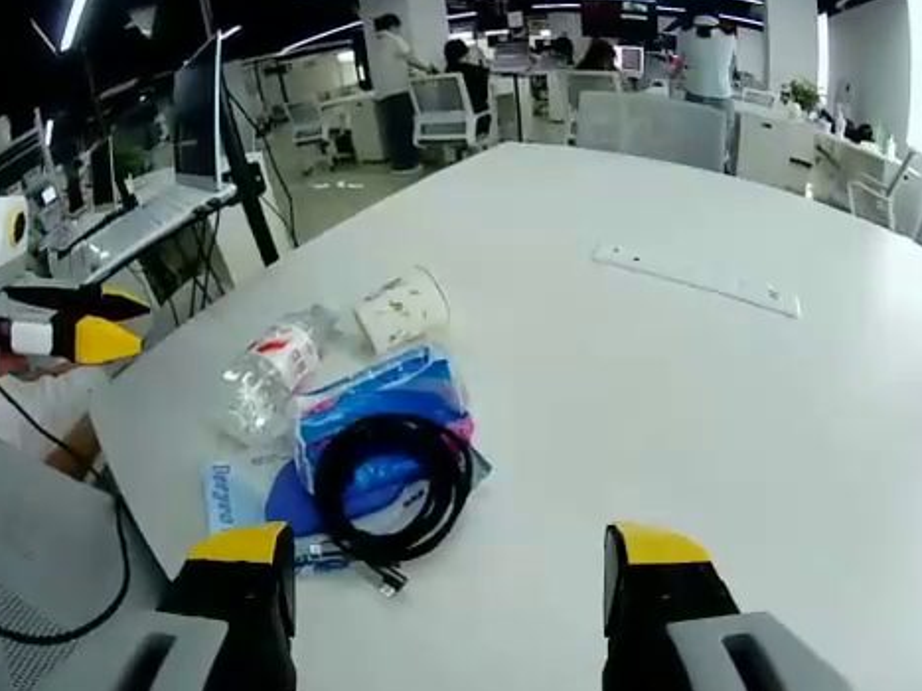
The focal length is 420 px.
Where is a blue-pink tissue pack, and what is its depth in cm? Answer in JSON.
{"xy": [411, 383], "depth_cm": 31.9}
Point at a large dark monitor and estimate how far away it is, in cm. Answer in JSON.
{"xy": [196, 83], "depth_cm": 50.0}
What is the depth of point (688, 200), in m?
0.662
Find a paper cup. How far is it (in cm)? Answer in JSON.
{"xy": [407, 307], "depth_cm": 39.2}
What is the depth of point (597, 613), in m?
0.200
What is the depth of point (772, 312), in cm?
38.3
